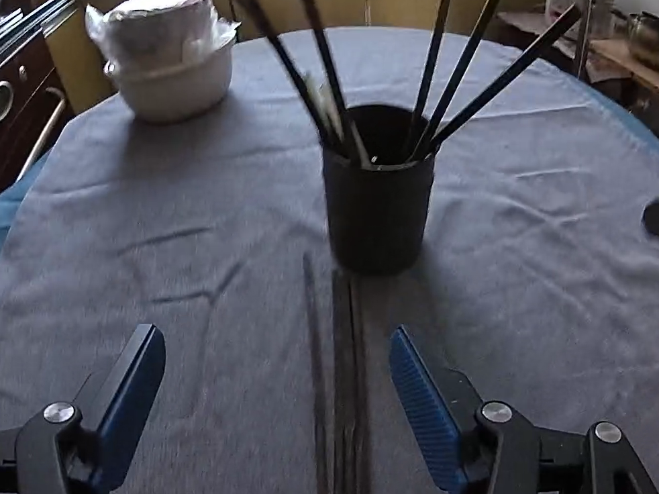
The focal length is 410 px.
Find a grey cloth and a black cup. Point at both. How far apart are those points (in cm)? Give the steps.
Grey cloth: at (541, 286), depth: about 26.7 cm
Black cup: at (376, 211), depth: about 25.7 cm
Offset across the image: about 15.1 cm
Depth offset = 26.7 - 25.7 = 1.0 cm
Distance = sqrt(offset across the image^2 + depth offset^2) = sqrt(15.1^2 + 1.0^2) = 15.1 cm
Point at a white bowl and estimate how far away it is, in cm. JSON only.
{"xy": [175, 92], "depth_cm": 47.8}
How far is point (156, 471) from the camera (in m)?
0.215
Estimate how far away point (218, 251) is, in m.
0.342
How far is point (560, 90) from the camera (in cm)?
47.5
